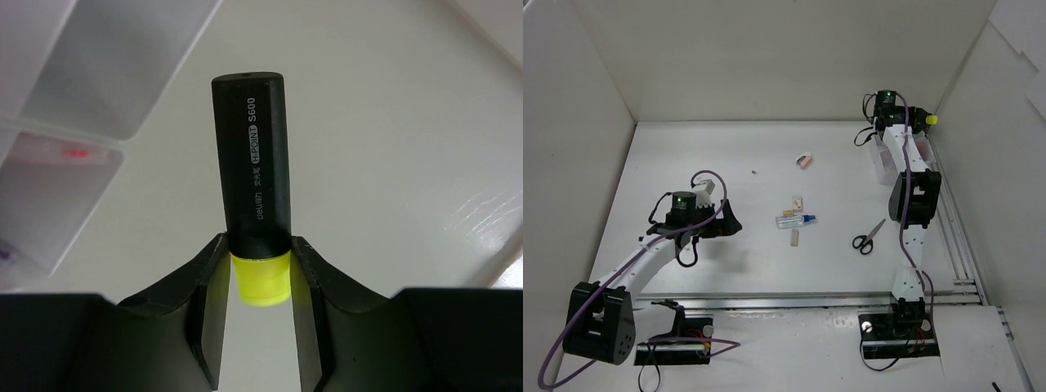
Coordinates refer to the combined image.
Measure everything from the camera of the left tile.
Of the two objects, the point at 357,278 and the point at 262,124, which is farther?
the point at 357,278

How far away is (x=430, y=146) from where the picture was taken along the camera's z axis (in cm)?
29.3

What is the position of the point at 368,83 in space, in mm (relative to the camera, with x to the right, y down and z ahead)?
(97, -98, 284)

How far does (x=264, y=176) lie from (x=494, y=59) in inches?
10.74

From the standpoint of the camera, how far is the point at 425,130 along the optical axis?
0.951 ft

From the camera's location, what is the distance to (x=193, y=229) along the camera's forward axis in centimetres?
31.9

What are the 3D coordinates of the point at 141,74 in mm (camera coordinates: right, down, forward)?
(-64, -66, 177)

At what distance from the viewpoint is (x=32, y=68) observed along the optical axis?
0.335ft

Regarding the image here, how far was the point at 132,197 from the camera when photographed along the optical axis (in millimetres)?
314

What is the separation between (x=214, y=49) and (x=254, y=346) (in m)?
0.297

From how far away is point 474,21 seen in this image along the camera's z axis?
0.262m

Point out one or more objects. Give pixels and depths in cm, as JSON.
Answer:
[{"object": "black marker", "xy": [255, 163], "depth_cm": 12.3}]

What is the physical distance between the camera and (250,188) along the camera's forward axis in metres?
0.127

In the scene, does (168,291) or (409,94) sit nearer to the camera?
(168,291)

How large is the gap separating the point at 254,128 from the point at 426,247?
0.268m

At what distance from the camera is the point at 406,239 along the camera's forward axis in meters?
0.312

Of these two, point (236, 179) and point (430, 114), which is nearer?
point (236, 179)

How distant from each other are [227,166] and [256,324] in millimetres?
249
